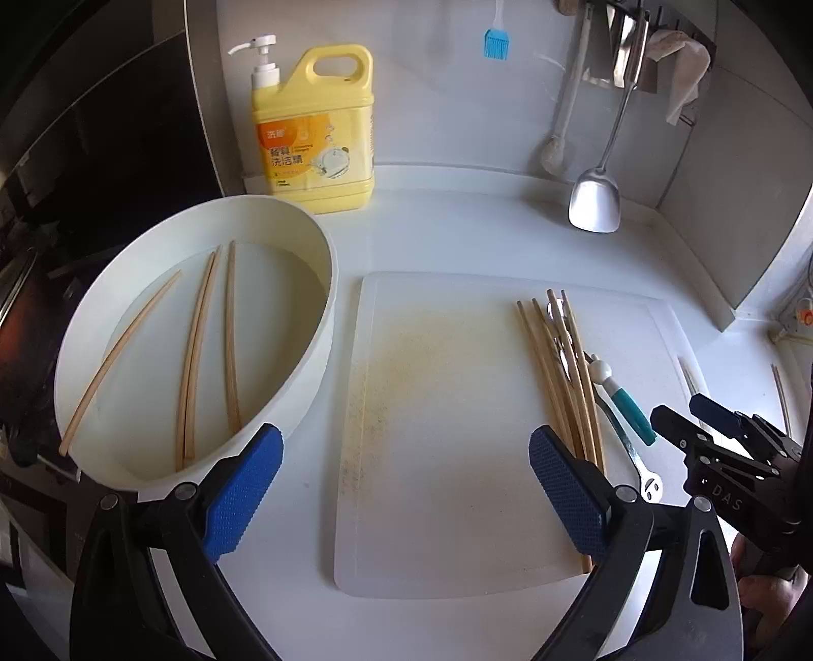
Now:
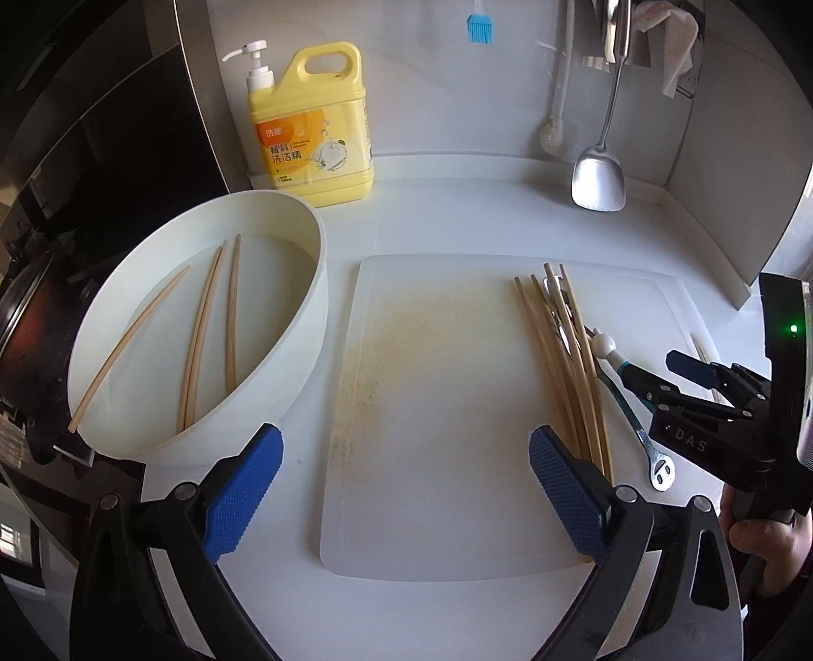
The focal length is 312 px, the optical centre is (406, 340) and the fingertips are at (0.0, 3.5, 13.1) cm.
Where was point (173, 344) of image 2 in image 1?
[165, 358]
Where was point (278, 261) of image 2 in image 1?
[276, 270]
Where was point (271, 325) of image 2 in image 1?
[273, 342]
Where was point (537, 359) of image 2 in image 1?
[539, 384]
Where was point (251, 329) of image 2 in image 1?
[251, 344]
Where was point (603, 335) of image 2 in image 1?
[600, 362]
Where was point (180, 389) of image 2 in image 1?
[176, 408]
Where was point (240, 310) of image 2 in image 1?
[238, 323]
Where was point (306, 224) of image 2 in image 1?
[307, 235]
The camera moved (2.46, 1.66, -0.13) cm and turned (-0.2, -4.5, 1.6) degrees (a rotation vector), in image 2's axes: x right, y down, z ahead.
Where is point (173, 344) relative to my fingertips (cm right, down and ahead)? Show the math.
Same point in image 1: (165, 358)
Lens distortion: large, but it has little effect on this depth
With the camera's turn undone = (165, 358) rotated by (0.2, 4.5, -1.6) degrees = (203, 362)
Disparity in x = 203 − 173 = 30 px
Pixels from centre = 203 − 406 = -203 px
Depth = (focal length × move right − pixels from centre × move ahead) ÷ disparity = (312 × 2.46 − (-203) × (-0.13)) ÷ 30 = (767.52 − 26.39) ÷ 30 = 741.13 ÷ 30 = 24.7 cm
Right of the camera ≈ -23.3 cm
Down from the camera ≈ 0.4 cm
From the fingertips = (right, down, depth) − fingertips = (-23.3, 0.4, 24.7) − (0.0, 3.5, 13.1) = (-23.3, -3.1, 11.6) cm
Would closing now pinch that exact spot? no
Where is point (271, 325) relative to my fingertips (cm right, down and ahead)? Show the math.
Same point in image 1: (273, 342)
Lens distortion: small
With the camera's turn undone = (273, 342) rotated by (0.2, 4.5, -1.6) degrees = (301, 344)
Disparity in x = 301 − 271 = 30 px
Pixels from centre = 301 − 406 = -105 px
Depth = (focal length × move right − pixels from centre × move ahead) ÷ disparity = (312 × 2.46 − (-105) × (-0.13)) ÷ 30 = (767.52 − 13.65) ÷ 30 = 753.87 ÷ 30 = 25.1 cm
Right of the camera ≈ -11.6 cm
Down from the camera ≈ -1.3 cm
From the fingertips = (right, down, depth) − fingertips = (-11.6, -1.3, 25.1) − (0.0, 3.5, 13.1) = (-11.6, -4.8, 12.0) cm
Would closing now pinch that exact spot? no
